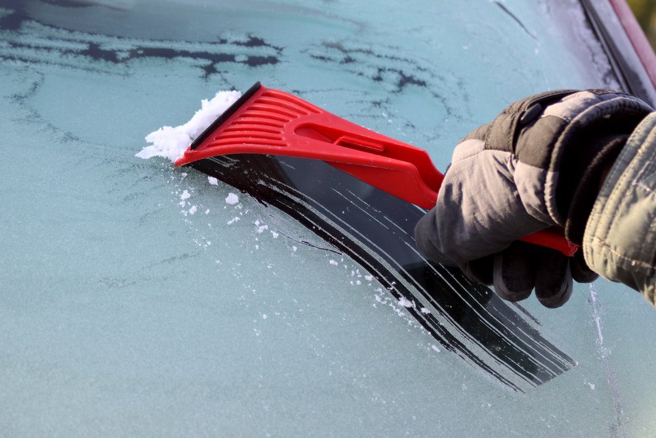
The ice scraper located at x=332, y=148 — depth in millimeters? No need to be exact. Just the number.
467

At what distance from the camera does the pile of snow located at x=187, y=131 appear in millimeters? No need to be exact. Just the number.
495

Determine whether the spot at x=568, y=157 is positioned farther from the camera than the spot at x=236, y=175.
No.

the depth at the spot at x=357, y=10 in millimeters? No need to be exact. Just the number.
601

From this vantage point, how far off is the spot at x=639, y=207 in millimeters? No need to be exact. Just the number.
350

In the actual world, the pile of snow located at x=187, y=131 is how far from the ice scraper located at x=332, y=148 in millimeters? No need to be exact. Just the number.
94

